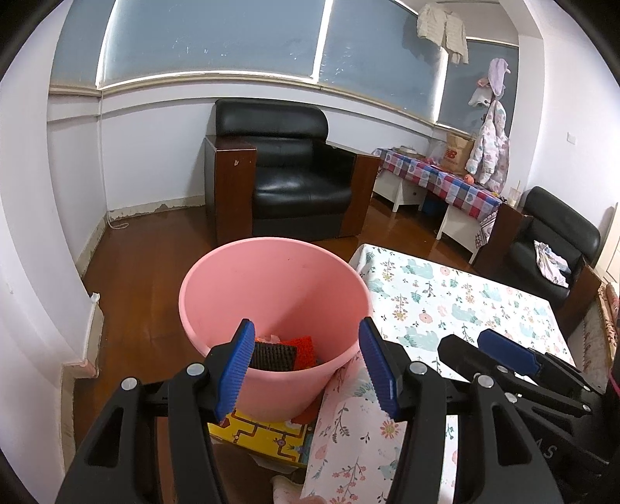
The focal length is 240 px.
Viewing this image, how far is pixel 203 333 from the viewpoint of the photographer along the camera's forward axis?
275mm

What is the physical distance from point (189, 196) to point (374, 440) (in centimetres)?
184.8

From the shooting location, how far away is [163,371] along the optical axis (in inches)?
24.65

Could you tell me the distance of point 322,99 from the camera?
1.534 metres

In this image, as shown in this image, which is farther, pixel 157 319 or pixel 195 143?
pixel 195 143

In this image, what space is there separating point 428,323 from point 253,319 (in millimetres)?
290

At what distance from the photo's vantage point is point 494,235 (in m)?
1.235

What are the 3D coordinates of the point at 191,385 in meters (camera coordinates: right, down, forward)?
(-0.039, 0.041, 0.065)

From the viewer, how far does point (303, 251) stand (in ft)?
1.178

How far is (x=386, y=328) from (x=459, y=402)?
23.6cm

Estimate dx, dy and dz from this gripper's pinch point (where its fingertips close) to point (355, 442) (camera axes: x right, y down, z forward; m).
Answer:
(0.041, 0.120, 0.031)

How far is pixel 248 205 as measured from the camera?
3.507 ft

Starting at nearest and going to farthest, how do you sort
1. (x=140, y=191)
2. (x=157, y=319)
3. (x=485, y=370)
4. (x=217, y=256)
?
(x=485, y=370), (x=217, y=256), (x=157, y=319), (x=140, y=191)

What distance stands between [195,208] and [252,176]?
864mm

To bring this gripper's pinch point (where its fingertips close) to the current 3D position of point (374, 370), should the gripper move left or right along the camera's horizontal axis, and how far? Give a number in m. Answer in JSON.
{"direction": "right", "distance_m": 0.028}

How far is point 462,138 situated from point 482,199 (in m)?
0.667

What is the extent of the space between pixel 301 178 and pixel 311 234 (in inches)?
12.89

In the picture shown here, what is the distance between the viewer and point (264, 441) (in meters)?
0.308

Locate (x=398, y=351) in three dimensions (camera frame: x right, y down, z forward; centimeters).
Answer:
(3.7, 3.7, 9.0)

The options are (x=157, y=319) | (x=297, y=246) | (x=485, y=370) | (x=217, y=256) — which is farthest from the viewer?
(x=157, y=319)

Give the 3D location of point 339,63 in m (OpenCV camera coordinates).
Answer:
(0.243, -1.595, 1.401)

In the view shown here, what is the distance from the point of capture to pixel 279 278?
382 mm

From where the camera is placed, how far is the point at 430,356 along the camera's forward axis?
260 millimetres

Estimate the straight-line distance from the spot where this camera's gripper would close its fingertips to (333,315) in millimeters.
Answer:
225

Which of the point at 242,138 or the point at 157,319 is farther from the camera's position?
the point at 242,138

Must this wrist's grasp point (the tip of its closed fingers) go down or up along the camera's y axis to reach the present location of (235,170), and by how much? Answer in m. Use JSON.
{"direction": "up", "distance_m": 0.435}

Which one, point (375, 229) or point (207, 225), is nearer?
point (207, 225)
